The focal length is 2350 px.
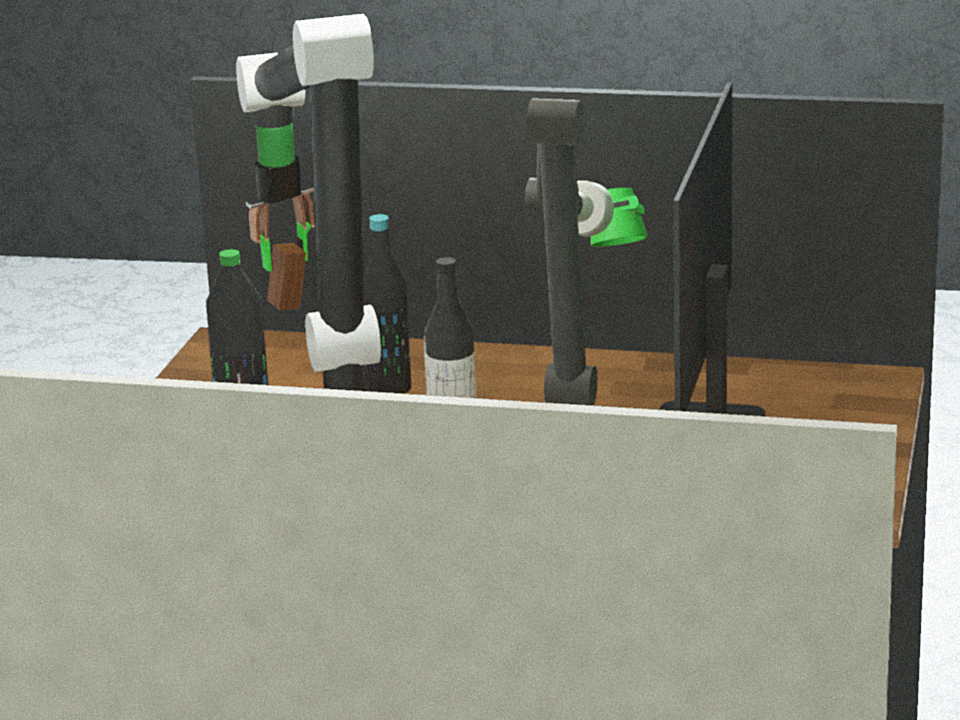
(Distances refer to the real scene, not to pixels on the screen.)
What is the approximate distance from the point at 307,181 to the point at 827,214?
0.908 m

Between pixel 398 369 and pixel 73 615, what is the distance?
0.775 m

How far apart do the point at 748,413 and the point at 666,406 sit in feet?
0.437

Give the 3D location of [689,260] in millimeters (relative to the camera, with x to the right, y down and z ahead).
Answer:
(301, -143, 3387)

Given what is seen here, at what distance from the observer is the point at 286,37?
6774mm

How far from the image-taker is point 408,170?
4081 mm

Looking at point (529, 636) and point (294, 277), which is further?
point (294, 277)

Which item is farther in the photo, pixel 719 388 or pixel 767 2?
pixel 767 2

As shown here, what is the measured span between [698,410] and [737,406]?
0.210 ft

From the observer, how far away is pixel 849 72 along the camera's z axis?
649.3cm

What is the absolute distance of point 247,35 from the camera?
6.795 metres

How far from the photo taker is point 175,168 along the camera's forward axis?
700.8 centimetres

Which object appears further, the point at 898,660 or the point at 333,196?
the point at 898,660

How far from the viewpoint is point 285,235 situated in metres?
4.186

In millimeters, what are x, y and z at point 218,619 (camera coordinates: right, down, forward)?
(-364, 362, 3281)

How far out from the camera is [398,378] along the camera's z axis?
387.6 centimetres

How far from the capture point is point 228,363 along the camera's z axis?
144.70 inches
